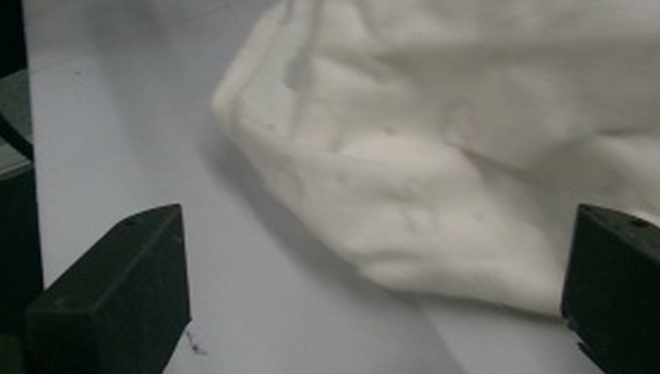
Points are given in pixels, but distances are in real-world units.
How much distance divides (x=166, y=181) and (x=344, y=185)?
3.22 inches

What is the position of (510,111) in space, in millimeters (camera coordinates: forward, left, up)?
(147, -50, 21)

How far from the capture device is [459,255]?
15.3 centimetres

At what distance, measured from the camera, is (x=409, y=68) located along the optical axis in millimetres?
162

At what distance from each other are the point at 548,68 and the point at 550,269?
0.06m

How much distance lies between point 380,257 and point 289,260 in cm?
3.4

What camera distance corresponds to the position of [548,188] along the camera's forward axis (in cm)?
14.7

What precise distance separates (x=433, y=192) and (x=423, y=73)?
0.04 m

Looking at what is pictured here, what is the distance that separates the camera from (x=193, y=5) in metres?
0.29

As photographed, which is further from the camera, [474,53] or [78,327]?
[474,53]

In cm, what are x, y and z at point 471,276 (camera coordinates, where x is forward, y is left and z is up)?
(15.1, -4.1, -2.6)

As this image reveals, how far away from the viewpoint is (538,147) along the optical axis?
0.14 meters

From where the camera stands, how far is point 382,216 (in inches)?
6.19

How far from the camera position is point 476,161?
0.525 ft

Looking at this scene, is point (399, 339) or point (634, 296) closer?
point (634, 296)

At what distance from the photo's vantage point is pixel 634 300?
7.8 cm

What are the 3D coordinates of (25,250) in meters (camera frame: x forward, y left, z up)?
(0.288, 0.170, -0.036)

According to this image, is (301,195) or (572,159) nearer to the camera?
(572,159)

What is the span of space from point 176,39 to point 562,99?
19.8cm

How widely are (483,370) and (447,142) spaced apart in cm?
6.9

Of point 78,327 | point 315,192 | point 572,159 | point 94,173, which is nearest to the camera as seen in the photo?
point 78,327

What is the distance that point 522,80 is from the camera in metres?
0.14

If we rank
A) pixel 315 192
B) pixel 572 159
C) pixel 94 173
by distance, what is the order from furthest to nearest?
pixel 94 173 → pixel 315 192 → pixel 572 159
